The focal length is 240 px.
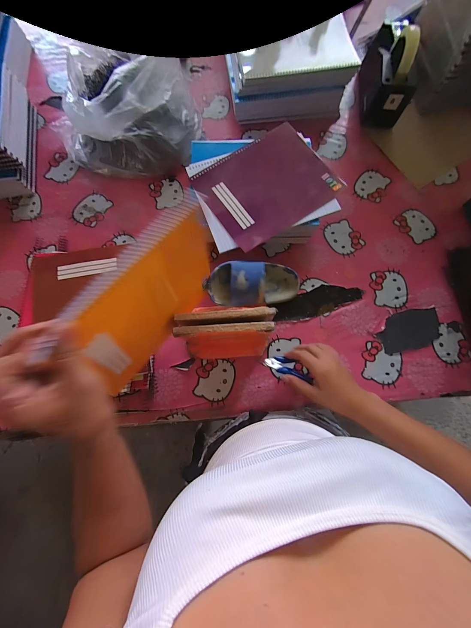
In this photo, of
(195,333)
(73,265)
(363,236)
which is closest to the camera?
(195,333)

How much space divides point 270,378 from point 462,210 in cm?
55.4

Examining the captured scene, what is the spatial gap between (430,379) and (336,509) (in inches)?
16.01

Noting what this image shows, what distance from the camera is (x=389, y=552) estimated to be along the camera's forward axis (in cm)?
14.3

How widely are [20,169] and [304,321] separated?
26.15 inches

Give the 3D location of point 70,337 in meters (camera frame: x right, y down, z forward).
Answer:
(-0.140, 0.020, 0.204)

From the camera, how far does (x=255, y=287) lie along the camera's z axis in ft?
1.368

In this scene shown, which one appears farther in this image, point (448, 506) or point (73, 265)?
point (73, 265)

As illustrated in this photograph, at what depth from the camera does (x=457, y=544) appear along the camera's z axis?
141mm

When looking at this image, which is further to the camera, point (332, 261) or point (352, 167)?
point (352, 167)

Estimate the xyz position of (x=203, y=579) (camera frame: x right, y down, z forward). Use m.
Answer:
(-0.020, 0.165, 0.149)

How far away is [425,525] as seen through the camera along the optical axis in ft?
0.501

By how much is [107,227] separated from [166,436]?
0.663 metres

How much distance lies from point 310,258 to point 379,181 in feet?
0.832

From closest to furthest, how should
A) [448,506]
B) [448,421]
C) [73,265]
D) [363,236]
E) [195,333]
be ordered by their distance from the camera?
[448,506] < [195,333] < [73,265] < [363,236] < [448,421]

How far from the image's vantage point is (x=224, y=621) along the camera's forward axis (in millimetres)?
131

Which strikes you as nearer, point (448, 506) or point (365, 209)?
point (448, 506)

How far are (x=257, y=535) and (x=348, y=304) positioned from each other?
41.9cm

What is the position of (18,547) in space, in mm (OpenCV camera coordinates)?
(-1192, 1279, 1312)

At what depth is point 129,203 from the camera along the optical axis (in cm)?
54.0

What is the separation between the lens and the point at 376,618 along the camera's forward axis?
0.121 m

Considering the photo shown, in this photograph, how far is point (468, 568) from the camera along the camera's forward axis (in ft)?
0.429

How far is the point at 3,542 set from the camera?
1.282 meters
